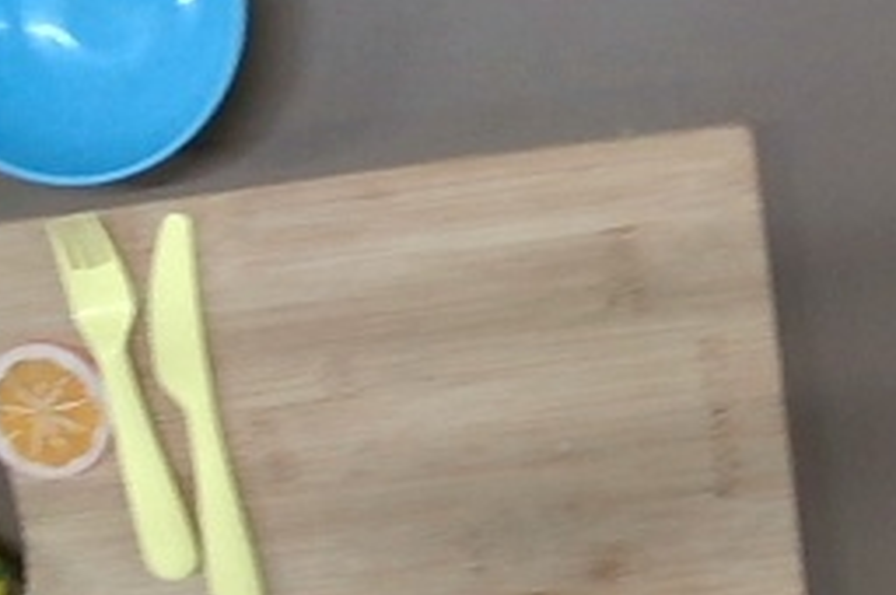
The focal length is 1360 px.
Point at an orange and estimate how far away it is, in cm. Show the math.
Position in the image: (43, 418)
Edge pixels: (42, 344), (42, 477)
Apparent size = 477 - 344 = 133 px
Actual size ≈ 5.7 cm
Depth = focal length × actual size / apparent size = 1360 × 5.7 / 133 = 58.3 cm
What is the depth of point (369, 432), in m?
0.566
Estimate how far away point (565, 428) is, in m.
0.564
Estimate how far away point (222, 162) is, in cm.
56.1
